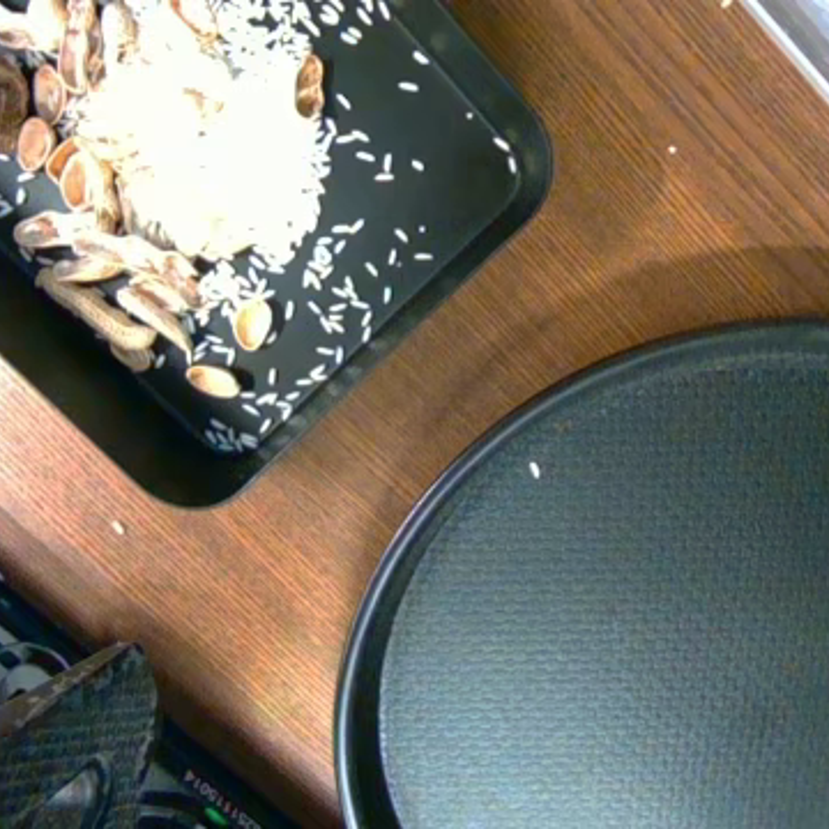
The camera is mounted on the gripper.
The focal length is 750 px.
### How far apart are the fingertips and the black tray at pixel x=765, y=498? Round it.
24 cm

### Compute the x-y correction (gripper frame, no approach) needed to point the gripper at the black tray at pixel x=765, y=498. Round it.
right 10 cm, down 10 cm

